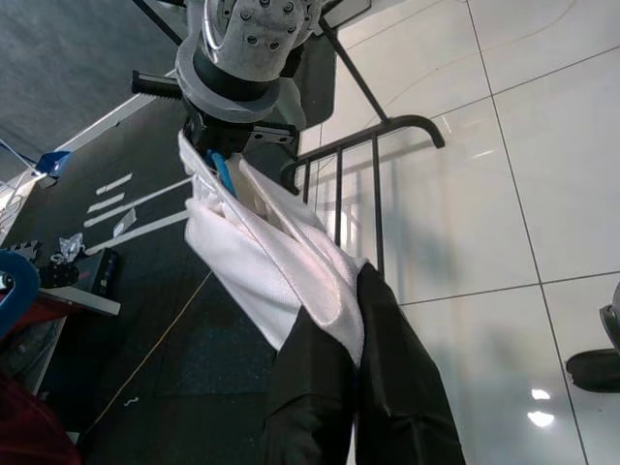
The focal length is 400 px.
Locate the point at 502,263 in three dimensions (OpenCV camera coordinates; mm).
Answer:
(394, 62, 820)

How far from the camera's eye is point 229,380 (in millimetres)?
1039

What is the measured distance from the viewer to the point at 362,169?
116.9cm

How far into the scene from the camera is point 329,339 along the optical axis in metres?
0.066

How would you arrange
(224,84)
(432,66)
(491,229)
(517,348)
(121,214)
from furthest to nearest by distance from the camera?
(121,214) > (432,66) > (491,229) > (517,348) > (224,84)

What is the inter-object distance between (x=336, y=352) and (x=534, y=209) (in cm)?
90.5

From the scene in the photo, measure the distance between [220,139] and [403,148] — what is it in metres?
0.923

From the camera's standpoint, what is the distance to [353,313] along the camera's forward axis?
7.1cm

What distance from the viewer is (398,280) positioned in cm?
92.8

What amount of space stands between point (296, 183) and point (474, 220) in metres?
0.597

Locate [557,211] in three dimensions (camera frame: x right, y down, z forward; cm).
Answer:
(50.3, -4.5, 80.9)

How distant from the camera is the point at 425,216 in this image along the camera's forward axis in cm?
97.1

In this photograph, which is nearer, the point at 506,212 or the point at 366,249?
the point at 506,212

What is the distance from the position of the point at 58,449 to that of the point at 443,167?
53.03 inches

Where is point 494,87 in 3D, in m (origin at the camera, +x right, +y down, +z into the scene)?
(0.480, -0.388, 1.039)

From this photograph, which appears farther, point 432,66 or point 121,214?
point 121,214

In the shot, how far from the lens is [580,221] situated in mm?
777

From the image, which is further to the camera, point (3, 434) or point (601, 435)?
point (3, 434)

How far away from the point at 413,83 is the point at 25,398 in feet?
4.681

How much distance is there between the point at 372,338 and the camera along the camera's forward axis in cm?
6.7

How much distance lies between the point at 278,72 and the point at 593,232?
77.3 centimetres

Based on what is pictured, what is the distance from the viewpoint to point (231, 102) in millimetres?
243

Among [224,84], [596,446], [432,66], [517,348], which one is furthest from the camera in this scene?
[432,66]
